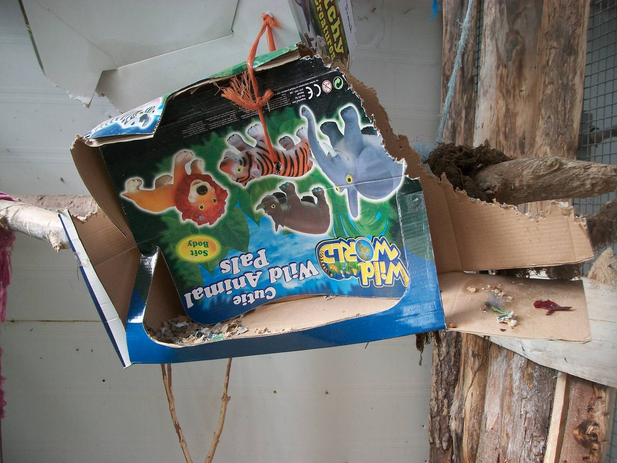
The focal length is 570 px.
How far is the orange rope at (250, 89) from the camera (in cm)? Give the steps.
Edge pixels: (272, 17), (271, 160)
Real span ≈ 20.9 cm
Apparent span = √((272 - 271)² + (160 - 17)²) = 143 px
Distance from the camera = focal length · real span / apparent span = 570 · 20.9 / 143 = 83.3 cm
